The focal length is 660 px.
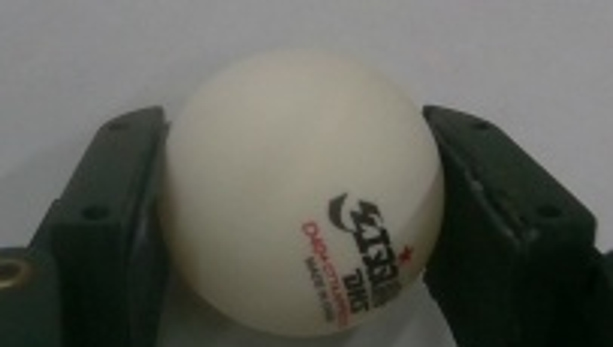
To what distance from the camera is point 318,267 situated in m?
0.074

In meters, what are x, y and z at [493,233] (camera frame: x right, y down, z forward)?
(0.021, 0.007, 0.078)

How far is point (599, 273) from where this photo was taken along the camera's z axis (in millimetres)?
73

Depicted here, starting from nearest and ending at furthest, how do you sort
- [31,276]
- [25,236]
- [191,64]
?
[31,276]
[25,236]
[191,64]

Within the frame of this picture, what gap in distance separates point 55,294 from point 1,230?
0.153 ft

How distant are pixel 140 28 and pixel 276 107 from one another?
61mm

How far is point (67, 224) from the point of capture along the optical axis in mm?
68

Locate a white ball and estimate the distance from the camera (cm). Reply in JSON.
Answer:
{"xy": [300, 188], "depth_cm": 7.4}

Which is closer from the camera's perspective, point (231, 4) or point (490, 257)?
point (490, 257)

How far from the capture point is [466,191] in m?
0.084

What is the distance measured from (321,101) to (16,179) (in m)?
0.060

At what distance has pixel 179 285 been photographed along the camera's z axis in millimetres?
92

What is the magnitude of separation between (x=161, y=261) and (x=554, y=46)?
0.342 ft

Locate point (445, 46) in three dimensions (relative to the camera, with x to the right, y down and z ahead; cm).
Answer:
(2.9, -2.7, 14.2)

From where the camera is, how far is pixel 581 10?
0.157 metres

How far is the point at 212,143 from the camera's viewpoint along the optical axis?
7.8cm

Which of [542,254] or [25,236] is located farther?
[25,236]

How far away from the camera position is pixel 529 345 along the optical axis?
3.06 inches
